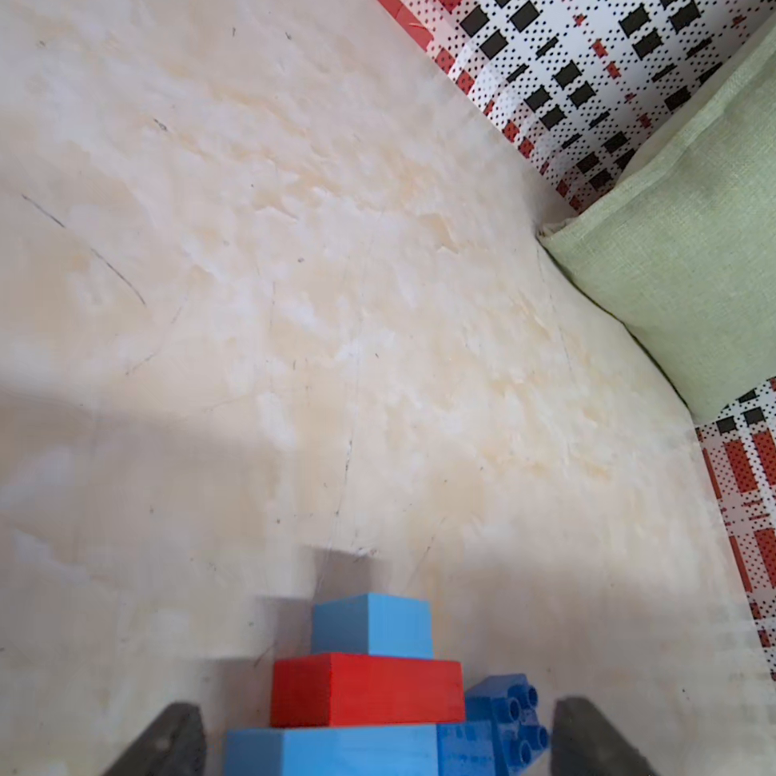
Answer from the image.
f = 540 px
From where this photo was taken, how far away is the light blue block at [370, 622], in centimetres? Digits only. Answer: 18.2
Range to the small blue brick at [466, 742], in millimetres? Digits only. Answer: 194
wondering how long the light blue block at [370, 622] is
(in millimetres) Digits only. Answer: 44
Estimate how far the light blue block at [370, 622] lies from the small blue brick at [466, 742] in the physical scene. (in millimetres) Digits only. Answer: 58
